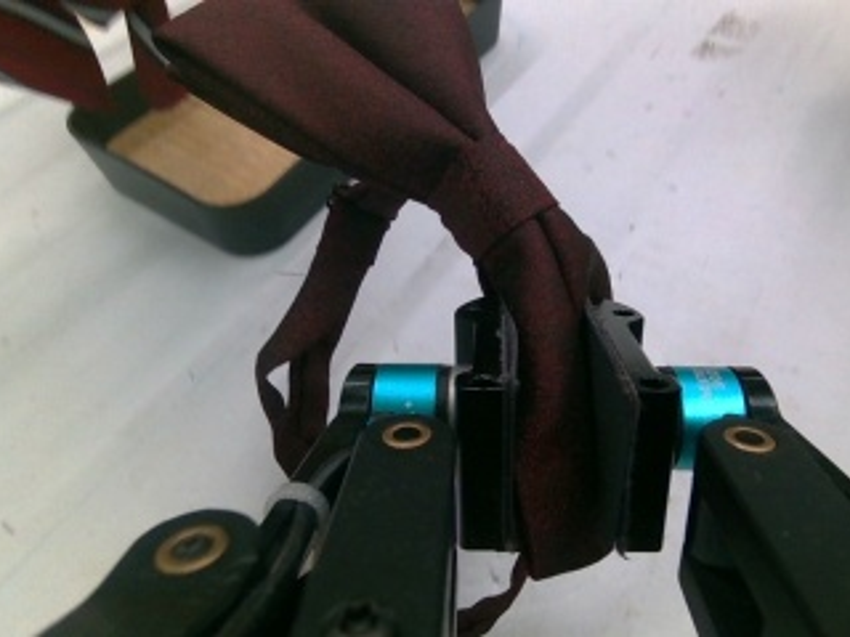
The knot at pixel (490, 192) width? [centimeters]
1.5
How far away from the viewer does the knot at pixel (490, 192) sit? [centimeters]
8.3
